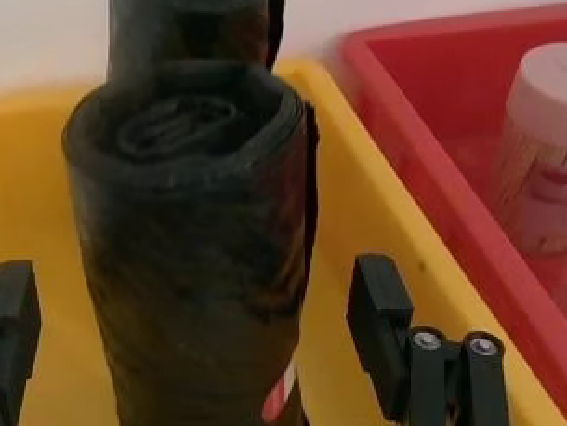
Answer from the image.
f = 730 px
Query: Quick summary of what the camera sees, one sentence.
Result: A black roll of what looks like plastic bags stands in a yellow bin between the gripper's black fingers, with a red bin holding a pale-lidded container beside it.
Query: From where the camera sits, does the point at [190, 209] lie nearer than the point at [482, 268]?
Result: Yes
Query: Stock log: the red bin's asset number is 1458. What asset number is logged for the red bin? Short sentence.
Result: The red bin's asset number is 1458.
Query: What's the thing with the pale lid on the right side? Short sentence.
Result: It's a container with a pale lid, possibly a jar of toothpicks.
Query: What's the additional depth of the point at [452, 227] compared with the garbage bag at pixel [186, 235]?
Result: My estimate is 156 millimetres.
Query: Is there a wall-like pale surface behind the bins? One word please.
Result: Yes
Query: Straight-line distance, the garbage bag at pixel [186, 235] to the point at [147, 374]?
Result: About 41 millimetres, straight-line.
